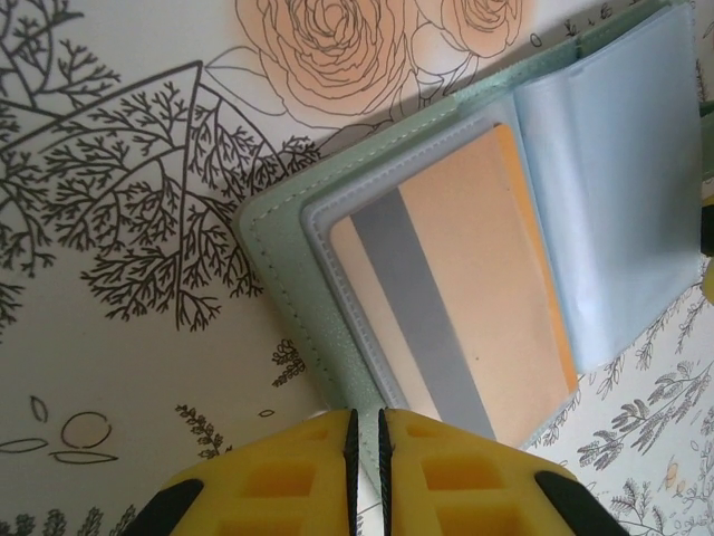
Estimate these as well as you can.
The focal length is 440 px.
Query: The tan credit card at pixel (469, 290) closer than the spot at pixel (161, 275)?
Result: no
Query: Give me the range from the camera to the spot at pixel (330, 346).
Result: 9.4 cm
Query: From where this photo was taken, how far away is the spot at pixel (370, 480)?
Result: 11.3 cm
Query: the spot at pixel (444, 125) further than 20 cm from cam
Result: no
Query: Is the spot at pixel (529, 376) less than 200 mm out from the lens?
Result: yes
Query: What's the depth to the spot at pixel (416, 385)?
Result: 10.4 cm
